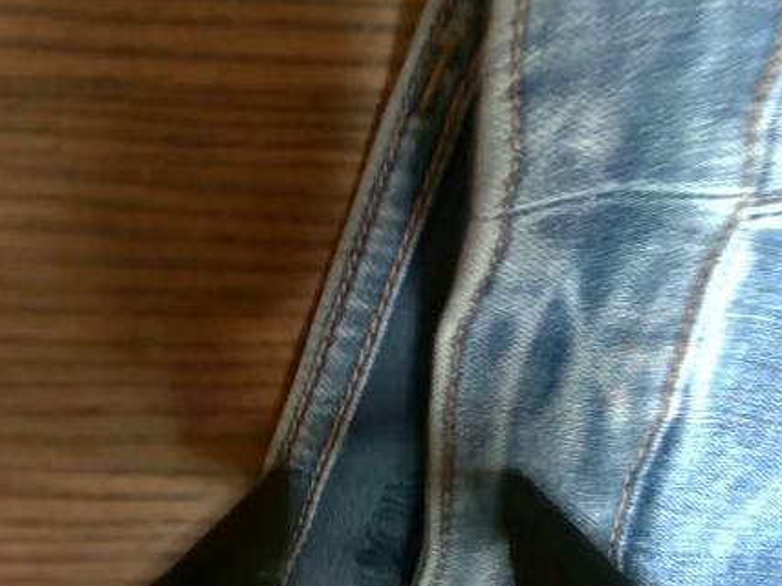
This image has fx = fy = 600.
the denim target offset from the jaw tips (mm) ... 40 right, 29 up, 11 forward
